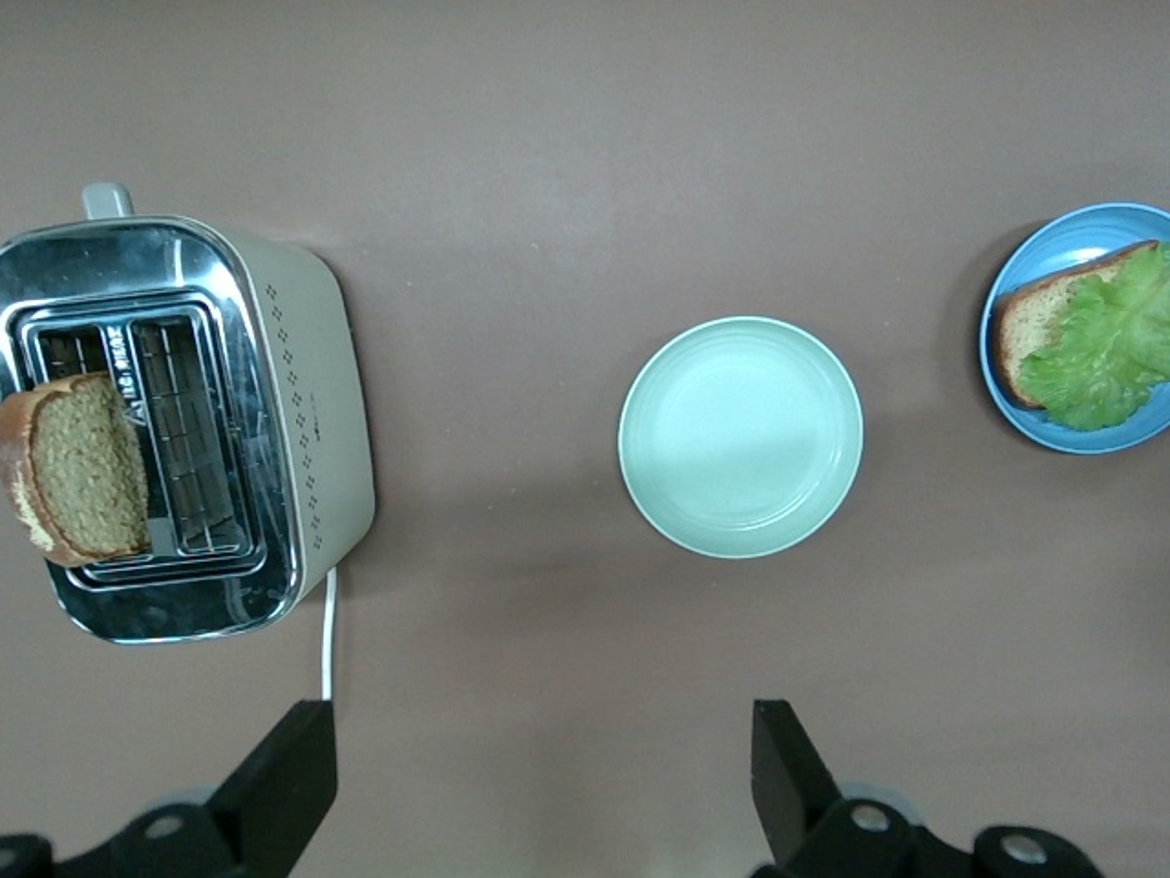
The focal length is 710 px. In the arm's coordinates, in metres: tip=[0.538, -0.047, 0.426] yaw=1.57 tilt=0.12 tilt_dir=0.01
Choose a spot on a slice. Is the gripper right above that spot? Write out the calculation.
Slice: pixel (70, 458)
Going straight down, the gripper lands at: (577, 416)
Offset right in the picture ≈ -0.273 m
Offset up in the picture ≈ 0.016 m, after correcting for the viewing angle (in raw pixels, the point is below the landing spot)
Picture right, in the arm's axes = (cos(yaw), sin(yaw)) = (cos(1.57), sin(1.57)) = (0.001, 1.000)
Picture up, in the arm's axes = (-sin(yaw), cos(yaw)) = (-1.000, 0.001)
Move = offset right * picture right + offset up * picture up = -0.273 * (0.001, 1.000) + 0.016 * (-1.000, 0.001) = (-0.016, -0.273) m
Target = tip + move = (0.538, -0.047) + (-0.016, -0.273) = (0.522, -0.320) m
Distance to move = sqrt((-0.016)^2 + (-0.273)^2) = 0.273 m
Lined up (within 0.02 m)? 0.273 >= 0.02, so no
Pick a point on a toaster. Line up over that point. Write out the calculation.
Toaster: pixel (216, 330)
Going straight down, the gripper lands at: (577, 416)
Offset right in the picture ≈ -0.197 m
Offset up in the picture ≈ 0.083 m
Picture right, in the arm's axes = (cos(yaw), sin(yaw)) = (cos(1.57), sin(1.57)) = (0.001, 1.000)
Picture up, in the arm's axes = (-sin(yaw), cos(yaw)) = (-1.000, 0.001)
Move = offset right * picture right + offset up * picture up = -0.197 * (0.001, 1.000) + 0.083 * (-1.000, 0.001) = (-0.083, -0.197) m
Target = tip + move = (0.538, -0.047) + (-0.083, -0.197) = (0.455, -0.244) m
Distance to move = sqrt((-0.083)^2 + (-0.197)^2) = 0.214 m
Already lined up (within 0.02 m)? 0.214 >= 0.02, so no
